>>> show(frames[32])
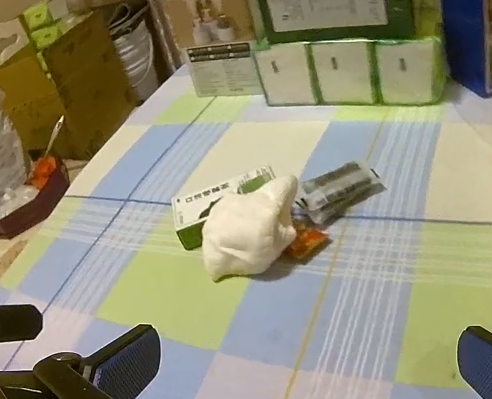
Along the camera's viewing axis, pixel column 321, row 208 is 442 millimeters out.
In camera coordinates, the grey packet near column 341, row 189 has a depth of 449 millimeters.
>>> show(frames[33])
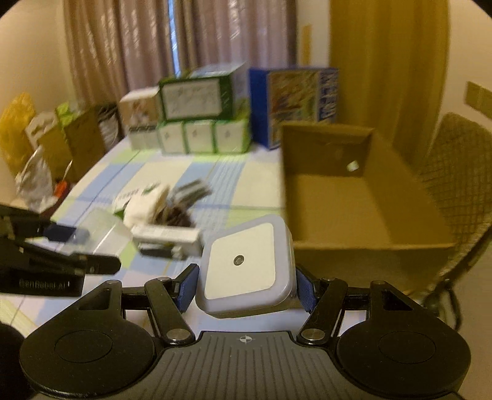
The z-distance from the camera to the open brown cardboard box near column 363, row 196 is 456 millimeters.
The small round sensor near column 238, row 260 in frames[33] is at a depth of 131 millimeters.
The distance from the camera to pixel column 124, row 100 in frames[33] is 566 millimeters.
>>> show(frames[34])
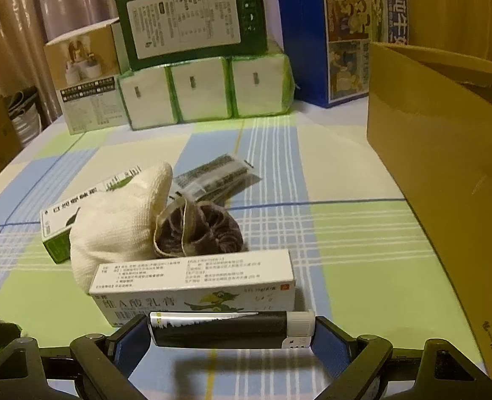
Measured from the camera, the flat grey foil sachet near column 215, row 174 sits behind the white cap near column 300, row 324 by 175 millimeters.
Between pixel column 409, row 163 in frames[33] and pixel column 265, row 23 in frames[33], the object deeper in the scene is pixel column 265, row 23 in frames[33].
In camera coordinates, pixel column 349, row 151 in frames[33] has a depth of 466 millimeters.
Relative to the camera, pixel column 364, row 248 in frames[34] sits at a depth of 237 millimeters.
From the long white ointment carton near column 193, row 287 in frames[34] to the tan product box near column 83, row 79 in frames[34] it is 451 millimeters.
